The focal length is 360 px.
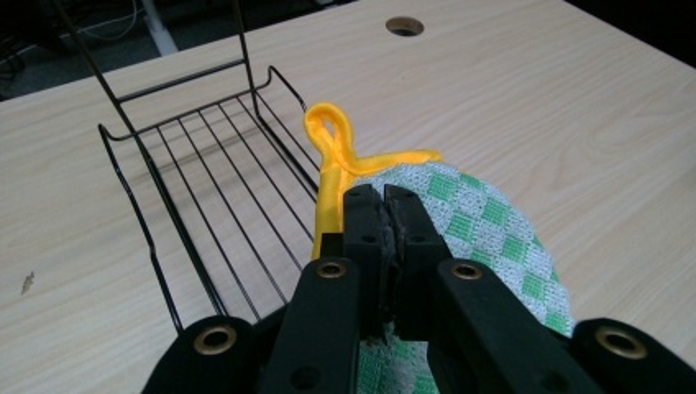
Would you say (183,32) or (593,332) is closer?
(593,332)

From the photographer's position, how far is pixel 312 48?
0.42 metres

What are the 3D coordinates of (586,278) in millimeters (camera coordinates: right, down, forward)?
(178, 60, 263)

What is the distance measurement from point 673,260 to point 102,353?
412 millimetres

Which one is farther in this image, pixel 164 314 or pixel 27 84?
pixel 27 84

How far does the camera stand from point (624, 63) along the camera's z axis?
0.43 metres

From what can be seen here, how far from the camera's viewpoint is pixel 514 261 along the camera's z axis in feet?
0.43

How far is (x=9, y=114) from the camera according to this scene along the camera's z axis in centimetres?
33.8

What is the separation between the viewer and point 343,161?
140mm

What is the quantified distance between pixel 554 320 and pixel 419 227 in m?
0.07

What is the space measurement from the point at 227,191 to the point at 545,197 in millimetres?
270

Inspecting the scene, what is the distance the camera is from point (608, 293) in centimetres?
25.7

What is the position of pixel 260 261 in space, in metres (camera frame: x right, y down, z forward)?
(-0.064, 0.047, 0.259)

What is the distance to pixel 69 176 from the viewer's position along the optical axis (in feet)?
0.98

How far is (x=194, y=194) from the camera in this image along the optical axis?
292 millimetres

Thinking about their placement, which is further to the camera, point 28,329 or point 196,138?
point 196,138

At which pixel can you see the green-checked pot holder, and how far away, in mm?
(483, 225), 134 mm

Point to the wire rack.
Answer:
(204,173)

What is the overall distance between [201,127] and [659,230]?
40.8cm
